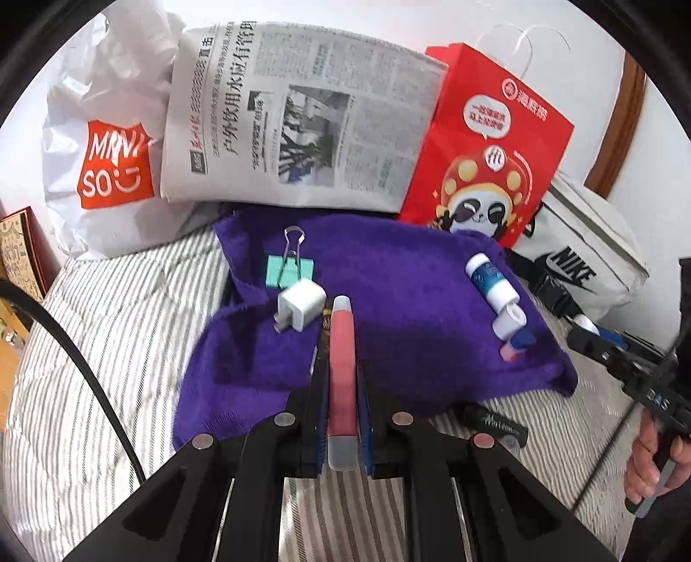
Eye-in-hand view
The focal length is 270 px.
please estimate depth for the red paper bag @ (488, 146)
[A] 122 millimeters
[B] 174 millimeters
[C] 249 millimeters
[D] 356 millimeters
[C] 249 millimeters
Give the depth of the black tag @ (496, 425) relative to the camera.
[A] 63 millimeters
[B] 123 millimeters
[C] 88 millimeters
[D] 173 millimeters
[D] 173 millimeters
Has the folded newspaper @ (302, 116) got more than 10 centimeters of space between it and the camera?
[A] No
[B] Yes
[B] Yes
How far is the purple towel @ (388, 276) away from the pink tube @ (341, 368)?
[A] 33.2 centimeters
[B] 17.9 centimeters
[B] 17.9 centimeters
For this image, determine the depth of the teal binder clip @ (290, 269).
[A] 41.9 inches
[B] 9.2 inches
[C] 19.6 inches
[B] 9.2 inches
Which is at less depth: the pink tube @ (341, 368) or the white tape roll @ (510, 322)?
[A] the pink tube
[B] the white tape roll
[A] the pink tube
